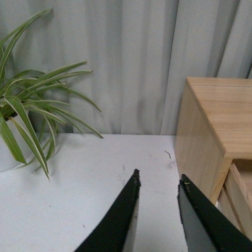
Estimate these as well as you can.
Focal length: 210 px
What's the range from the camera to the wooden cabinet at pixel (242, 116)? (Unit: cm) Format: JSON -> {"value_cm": 31.0}
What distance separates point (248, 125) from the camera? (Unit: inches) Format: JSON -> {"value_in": 11.3}
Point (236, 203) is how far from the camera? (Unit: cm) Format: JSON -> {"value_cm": 23.6}
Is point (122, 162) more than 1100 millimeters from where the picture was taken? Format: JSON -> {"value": false}
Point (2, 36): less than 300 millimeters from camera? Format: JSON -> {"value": false}
